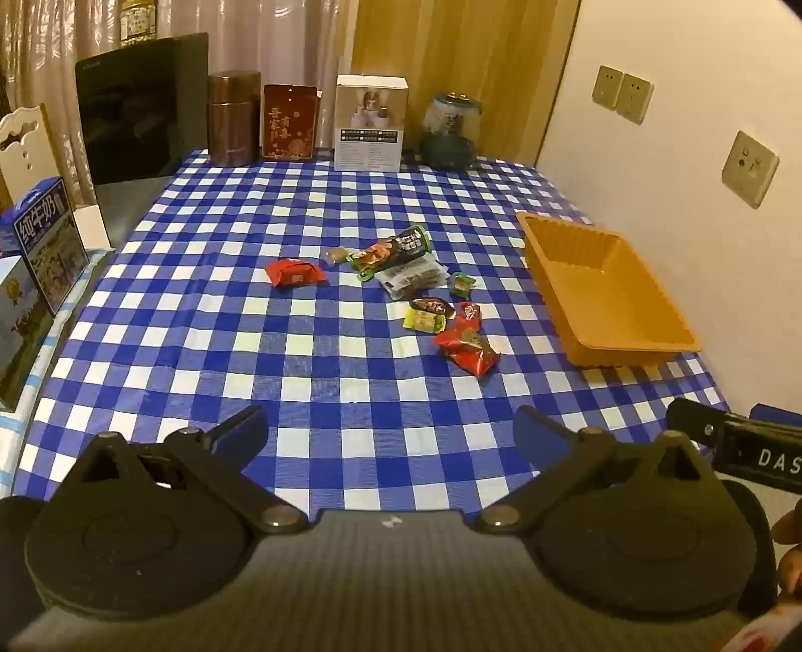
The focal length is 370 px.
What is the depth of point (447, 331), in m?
0.388
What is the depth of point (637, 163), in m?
0.546
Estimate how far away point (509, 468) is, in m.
0.298
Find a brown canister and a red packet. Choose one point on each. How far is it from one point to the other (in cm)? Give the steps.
Brown canister: pixel (235, 91), depth ≈ 57.1 cm
Red packet: pixel (288, 270), depth ≈ 42.2 cm
Gap in the image plane ≈ 41.1 cm
Depth gap = 57.1 - 42.2 = 14.9 cm
Straight-line distance = sqrt(gap in the image plane^2 + depth gap^2) = sqrt(41.1^2 + 14.9^2) = 43.7 cm
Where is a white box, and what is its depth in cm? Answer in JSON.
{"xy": [371, 105], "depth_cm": 61.4}
